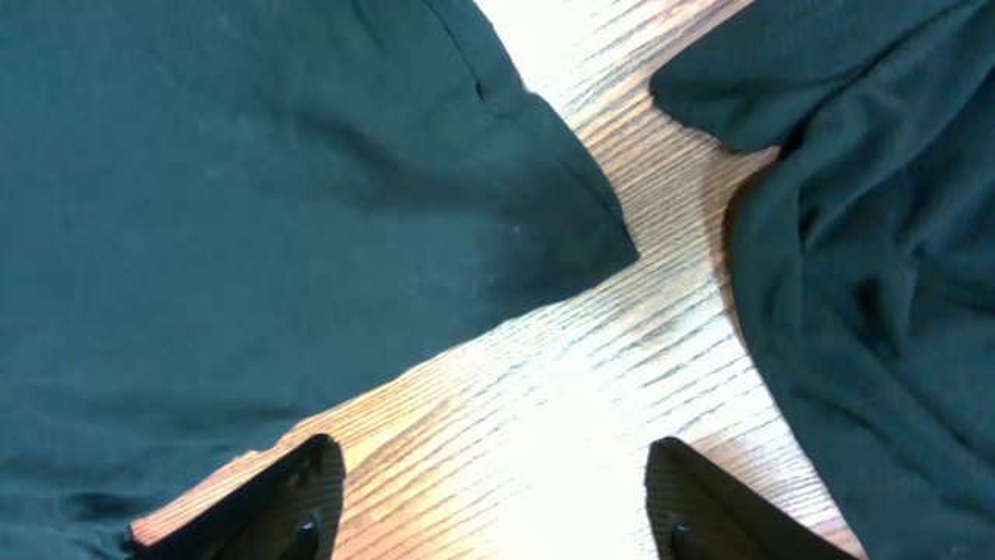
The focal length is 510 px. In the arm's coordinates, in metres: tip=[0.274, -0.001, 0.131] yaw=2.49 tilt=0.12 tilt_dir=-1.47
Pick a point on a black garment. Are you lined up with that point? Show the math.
Black garment: pixel (848, 80)
Going straight down, the gripper lands at: (521, 253)
Gap right in the image ≈ 0.111 m
Gap up in the image ≈ 0.072 m
Image right, in the arm's axes = (cos(yaw), sin(yaw)) = (cos(2.49), sin(2.49)) = (-0.795, 0.606)
Image up, in the arm's axes = (-sin(yaw), cos(yaw)) = (-0.606, -0.795)
Move = gap right * image right + gap up * image up = 0.111 * (-0.795, 0.606) + 0.072 * (-0.606, -0.795) = (-0.132, 0.010) m
New position = tip + move = (0.274, -0.001) + (-0.132, 0.010) = (0.142, 0.009) m
Distance to move = sqrt((-0.132)^2 + 0.010^2) = 0.132 m
Lined up (within 0.02 m)? 0.132 >= 0.02, so no
